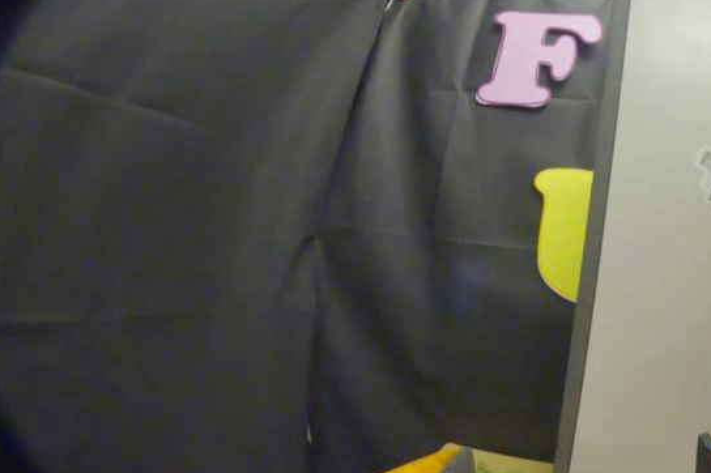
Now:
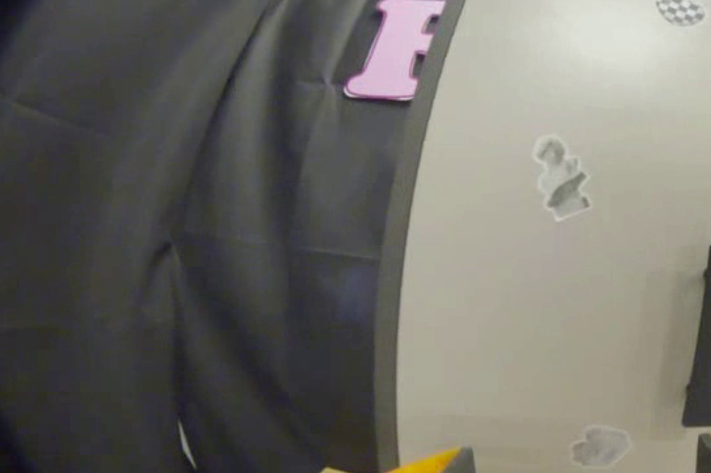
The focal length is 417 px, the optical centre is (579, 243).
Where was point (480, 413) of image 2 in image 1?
[653, 370]
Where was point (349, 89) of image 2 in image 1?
[481, 96]
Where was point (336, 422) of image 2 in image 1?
[467, 398]
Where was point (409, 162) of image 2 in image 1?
[590, 171]
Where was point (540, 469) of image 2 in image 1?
[692, 408]
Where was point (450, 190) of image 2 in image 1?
[635, 188]
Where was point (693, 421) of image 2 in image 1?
out of view
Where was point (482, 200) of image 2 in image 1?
[660, 196]
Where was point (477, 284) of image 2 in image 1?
[657, 259]
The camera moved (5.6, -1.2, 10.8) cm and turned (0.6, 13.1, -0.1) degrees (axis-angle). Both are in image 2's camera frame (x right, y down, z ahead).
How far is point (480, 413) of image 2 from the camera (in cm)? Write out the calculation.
Same point in image 1: (653, 370)
Lens distortion: too large to triangulate
Depth by eye: about 28.7 cm
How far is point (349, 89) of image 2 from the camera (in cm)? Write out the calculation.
Same point in image 1: (481, 96)
Lens distortion: too large to triangulate
Depth by eye: about 74.6 cm
